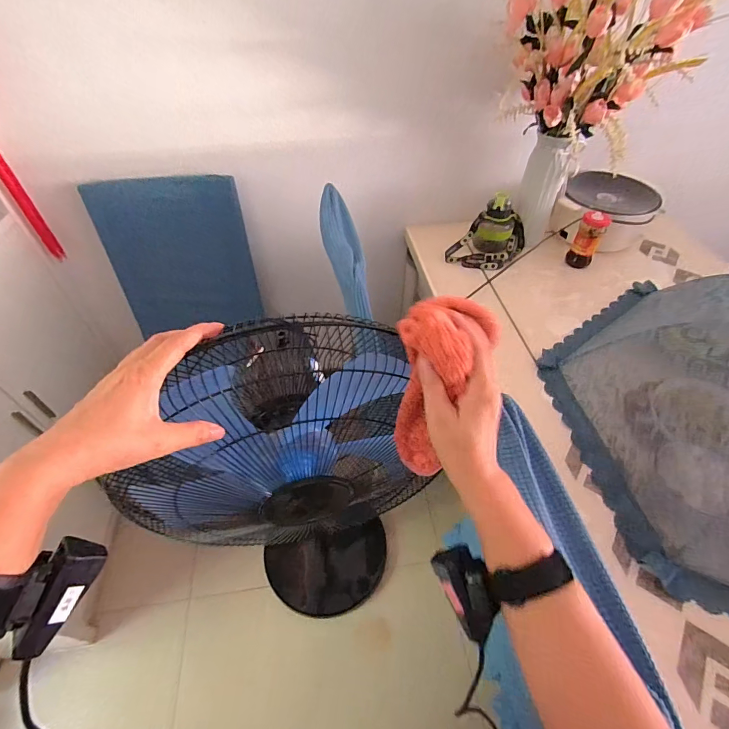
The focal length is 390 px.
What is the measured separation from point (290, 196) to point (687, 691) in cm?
131.5

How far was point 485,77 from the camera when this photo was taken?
0.985 m

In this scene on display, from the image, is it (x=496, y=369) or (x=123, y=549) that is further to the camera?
(x=123, y=549)

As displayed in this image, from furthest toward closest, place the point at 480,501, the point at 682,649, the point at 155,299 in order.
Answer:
the point at 155,299 > the point at 682,649 > the point at 480,501

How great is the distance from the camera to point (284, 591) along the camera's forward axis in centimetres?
148.9

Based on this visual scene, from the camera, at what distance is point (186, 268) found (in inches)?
44.42

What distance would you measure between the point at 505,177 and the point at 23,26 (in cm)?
114.2

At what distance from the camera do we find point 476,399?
0.333 metres

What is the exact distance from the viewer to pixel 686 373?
67.5 cm

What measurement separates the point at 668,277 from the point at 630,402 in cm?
65.3

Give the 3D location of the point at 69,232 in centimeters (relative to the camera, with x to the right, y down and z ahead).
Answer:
(-80.4, -36.1, 107.5)

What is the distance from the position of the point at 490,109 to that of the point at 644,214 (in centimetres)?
51.9

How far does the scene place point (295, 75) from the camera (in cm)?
97.4

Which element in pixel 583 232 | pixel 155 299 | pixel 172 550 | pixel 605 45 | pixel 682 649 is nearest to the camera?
pixel 682 649

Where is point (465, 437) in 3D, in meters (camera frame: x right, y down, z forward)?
(0.085, 0.061, 0.332)

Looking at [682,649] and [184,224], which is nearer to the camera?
[682,649]

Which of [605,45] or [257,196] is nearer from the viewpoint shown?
[605,45]

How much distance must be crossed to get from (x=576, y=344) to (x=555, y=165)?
49.0 centimetres

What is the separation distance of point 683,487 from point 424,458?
48.6 centimetres

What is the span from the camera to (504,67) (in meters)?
0.956

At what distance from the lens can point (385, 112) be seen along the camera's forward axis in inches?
42.39

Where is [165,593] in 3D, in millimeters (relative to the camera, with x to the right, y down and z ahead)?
(-621, 712, 1229)

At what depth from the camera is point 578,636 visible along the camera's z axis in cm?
27.5
